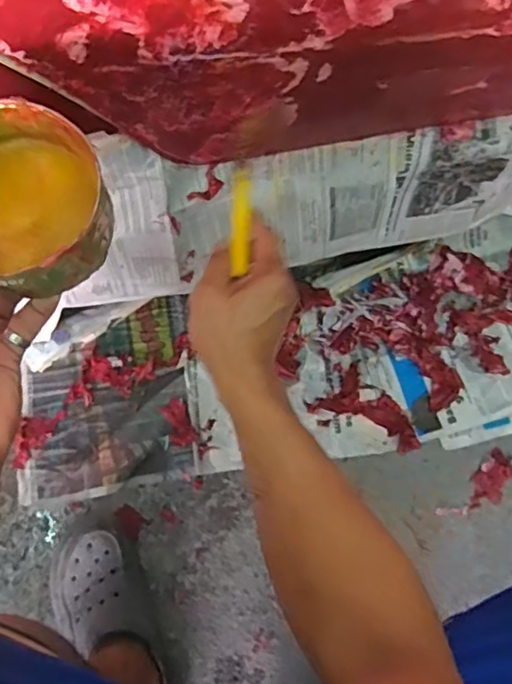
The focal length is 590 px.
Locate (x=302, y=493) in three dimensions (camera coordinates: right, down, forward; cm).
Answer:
(2.9, 9.7, 38.6)

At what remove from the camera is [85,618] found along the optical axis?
0.718 meters

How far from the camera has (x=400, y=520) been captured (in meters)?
0.812

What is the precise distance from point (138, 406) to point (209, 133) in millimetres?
463

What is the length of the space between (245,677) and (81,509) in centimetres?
30.0

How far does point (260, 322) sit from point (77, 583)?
1.620 ft

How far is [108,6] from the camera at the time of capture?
34.1 cm

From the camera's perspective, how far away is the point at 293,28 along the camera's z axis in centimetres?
39.2

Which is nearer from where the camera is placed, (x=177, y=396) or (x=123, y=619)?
(x=123, y=619)

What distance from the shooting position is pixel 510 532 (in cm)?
81.4

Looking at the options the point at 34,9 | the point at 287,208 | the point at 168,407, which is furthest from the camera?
the point at 168,407

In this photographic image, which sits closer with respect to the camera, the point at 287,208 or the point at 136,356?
the point at 287,208

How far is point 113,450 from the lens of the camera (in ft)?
2.708

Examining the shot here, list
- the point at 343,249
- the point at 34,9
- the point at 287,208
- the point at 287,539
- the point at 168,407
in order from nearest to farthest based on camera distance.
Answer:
the point at 34,9 < the point at 287,539 < the point at 287,208 < the point at 343,249 < the point at 168,407

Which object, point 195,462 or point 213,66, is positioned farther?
point 195,462

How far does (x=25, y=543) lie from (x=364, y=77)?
707mm

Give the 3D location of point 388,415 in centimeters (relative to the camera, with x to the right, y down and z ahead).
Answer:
(18.8, 10.4, 85.1)

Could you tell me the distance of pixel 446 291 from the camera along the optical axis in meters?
0.910

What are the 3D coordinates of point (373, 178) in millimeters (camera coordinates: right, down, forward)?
(130, -181, 646)

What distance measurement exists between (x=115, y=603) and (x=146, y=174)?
50.7cm

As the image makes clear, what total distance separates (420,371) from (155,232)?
0.465 m

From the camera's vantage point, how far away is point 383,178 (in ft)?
2.128

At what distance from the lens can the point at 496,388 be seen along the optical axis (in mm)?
865
